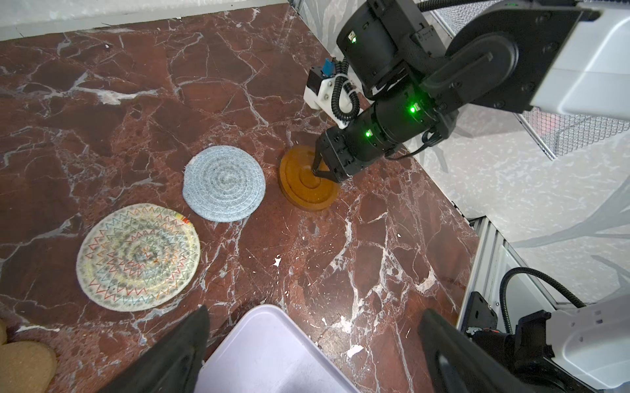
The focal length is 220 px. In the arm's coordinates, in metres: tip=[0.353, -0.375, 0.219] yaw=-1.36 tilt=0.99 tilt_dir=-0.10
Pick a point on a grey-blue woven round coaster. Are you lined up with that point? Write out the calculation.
Grey-blue woven round coaster: at (224, 183)
Spot straight below the gripper: (240, 317)
Error right in the image ≈ -0.042 m
Error up in the image ≈ 0.153 m
Image right, in the arm's axes = (cos(yaw), sin(yaw)) = (cos(-1.36), sin(-1.36)) = (0.209, -0.978)
Image up, in the arm's axes = (-sin(yaw), cos(yaw)) = (0.978, 0.209)
Move = error right × image right + error up × image up = -0.042 × (0.209, -0.978) + 0.153 × (0.978, 0.209) = (0.141, 0.073) m
New position = tip + move = (0.353, -0.375) + (0.141, 0.073) = (0.494, -0.302) m
Distance to move = √(0.141² + 0.073²) = 0.159 m
Lined up (within 0.02 m)? 0.159 ≥ 0.02, so no
